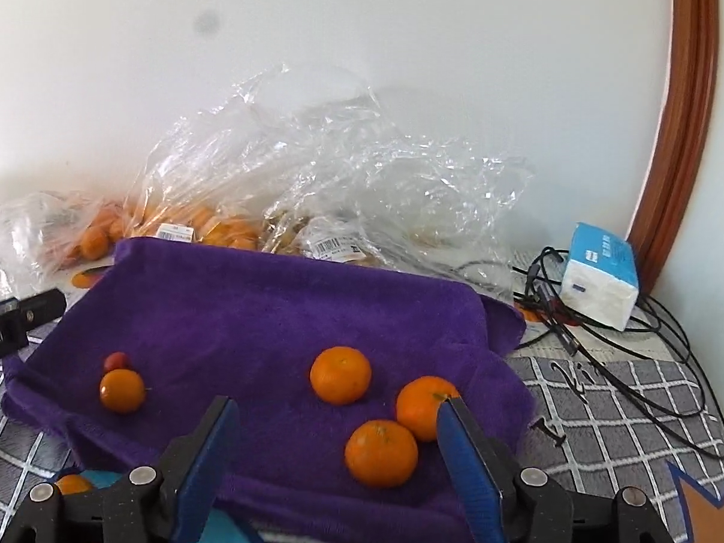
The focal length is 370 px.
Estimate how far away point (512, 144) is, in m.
0.39
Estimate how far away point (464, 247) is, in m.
0.39
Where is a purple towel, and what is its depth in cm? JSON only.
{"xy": [205, 323], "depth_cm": 30.1}
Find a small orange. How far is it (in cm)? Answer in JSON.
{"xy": [382, 448], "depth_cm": 19.1}
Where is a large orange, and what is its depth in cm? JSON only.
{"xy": [419, 401], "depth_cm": 21.4}
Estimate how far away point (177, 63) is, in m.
0.35
